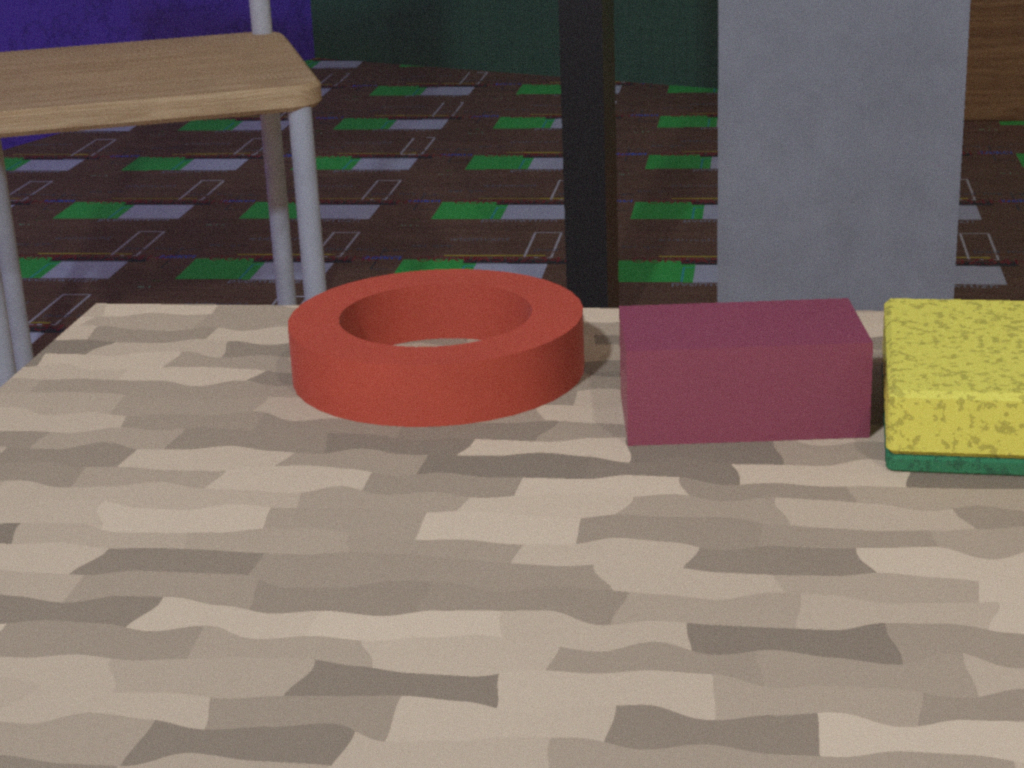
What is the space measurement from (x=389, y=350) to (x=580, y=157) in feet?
5.68

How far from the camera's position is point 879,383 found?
651 mm

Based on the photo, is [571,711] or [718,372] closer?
[571,711]

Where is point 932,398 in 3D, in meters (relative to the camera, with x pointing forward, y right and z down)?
(0.563, 0.138, 0.005)

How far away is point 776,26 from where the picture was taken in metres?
1.79

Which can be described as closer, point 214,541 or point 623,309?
point 214,541

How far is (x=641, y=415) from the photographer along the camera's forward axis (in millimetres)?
601

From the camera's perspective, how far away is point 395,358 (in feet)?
2.06

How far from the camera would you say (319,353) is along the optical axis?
0.64 metres

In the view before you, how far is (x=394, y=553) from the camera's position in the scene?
534 mm

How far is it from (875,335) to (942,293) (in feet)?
3.98

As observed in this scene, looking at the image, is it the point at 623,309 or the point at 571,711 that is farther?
the point at 623,309

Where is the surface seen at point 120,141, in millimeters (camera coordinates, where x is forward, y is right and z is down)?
(3855, -879, -544)

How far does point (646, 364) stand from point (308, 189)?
1511 mm

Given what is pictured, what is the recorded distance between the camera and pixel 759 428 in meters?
0.60

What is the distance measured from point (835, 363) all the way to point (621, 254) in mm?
2318

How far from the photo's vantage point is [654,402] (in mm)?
599
